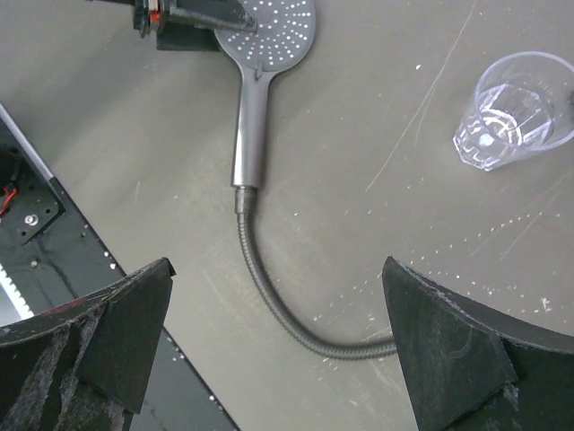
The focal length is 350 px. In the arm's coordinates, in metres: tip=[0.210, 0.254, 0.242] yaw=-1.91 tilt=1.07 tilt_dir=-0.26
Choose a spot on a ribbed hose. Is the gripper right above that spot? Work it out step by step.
Ribbed hose: at (378, 349)
Spot straight below the gripper: (312, 278)
Gap right in the image ≈ 0.064 m
Gap up in the image ≈ -0.071 m
Image right, in the arm's axes = (cos(yaw), sin(yaw)) = (cos(-1.91), sin(-1.91)) = (-0.333, -0.943)
Image up, in the arm's axes = (-sin(yaw), cos(yaw)) = (0.943, -0.333)
Move = gap right · image right + gap up · image up = 0.064 · (-0.333, -0.943) + (-0.071) · (0.943, -0.333) = (-0.088, -0.037) m
Goal = tip + move = (0.210, 0.254) + (-0.088, -0.037) = (0.122, 0.217) m
Length of the move = √((-0.088)² + (-0.037)²) = 0.095 m
Lined up (within 0.02 m)? 0.095 ≥ 0.02, so no
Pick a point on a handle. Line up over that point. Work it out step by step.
Handle: at (249, 141)
Spot straight below the gripper: (312, 278)
Gap right in the image ≈ -0.066 m
Gap up in the image ≈ 0.148 m
Image right, in the arm's axes = (cos(yaw), sin(yaw)) = (cos(-1.91), sin(-1.91)) = (-0.333, -0.943)
Image up, in the arm's axes = (-sin(yaw), cos(yaw)) = (0.943, -0.333)
Move = gap right · image right + gap up · image up = -0.066 · (-0.333, -0.943) + 0.148 · (0.943, -0.333) = (0.162, 0.013) m
Goal = tip + move = (0.210, 0.254) + (0.162, 0.013) = (0.372, 0.267) m
Length of the move = √(0.162² + 0.013²) = 0.163 m
Lined up before moving (within 0.02 m)? 0.163 ≥ 0.02, so no
